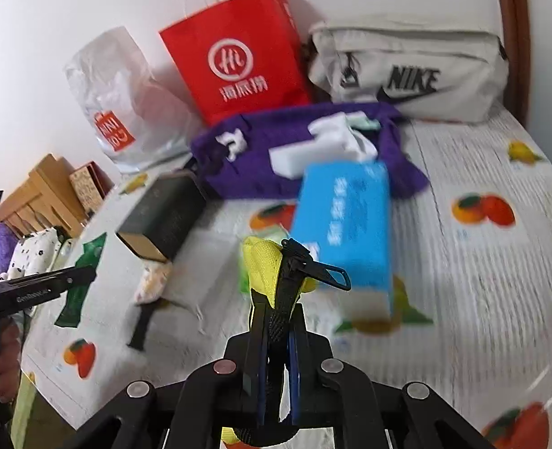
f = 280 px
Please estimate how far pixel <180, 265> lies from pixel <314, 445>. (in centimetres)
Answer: 26.2
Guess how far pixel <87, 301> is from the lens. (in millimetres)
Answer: 353
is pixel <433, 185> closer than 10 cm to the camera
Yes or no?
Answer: No
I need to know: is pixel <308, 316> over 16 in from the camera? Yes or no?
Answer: No
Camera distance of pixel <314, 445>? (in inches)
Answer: 6.3
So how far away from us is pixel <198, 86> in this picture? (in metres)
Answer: 0.501
